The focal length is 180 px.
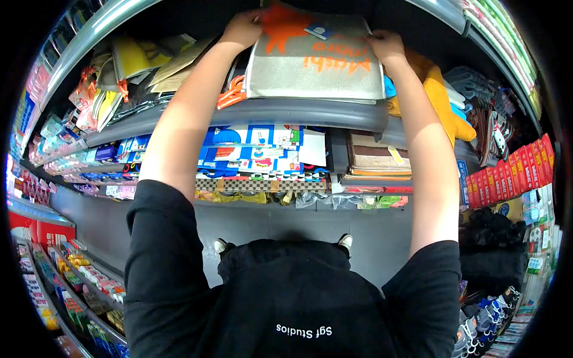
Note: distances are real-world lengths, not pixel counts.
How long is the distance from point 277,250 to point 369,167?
1.337ft

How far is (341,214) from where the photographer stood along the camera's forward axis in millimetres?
1222

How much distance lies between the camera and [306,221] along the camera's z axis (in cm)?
123.1

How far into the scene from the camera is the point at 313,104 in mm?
369

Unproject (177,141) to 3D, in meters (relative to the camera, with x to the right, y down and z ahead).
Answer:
(-0.130, -0.051, 0.185)

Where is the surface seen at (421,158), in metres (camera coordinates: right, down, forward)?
(0.192, -0.037, 0.210)

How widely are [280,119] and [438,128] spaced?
350mm

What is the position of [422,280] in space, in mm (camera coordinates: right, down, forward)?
(172, 122, 162)

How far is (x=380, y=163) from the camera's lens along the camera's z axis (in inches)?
23.19

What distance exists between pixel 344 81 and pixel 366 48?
10.1cm

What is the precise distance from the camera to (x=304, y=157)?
512 mm

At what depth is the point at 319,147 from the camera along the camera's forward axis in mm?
535

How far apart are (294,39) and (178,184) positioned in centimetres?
33.0

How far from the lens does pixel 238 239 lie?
131.4 centimetres

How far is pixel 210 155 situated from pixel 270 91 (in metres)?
0.326

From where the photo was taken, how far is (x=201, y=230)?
1267 mm

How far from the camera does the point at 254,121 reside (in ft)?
1.417
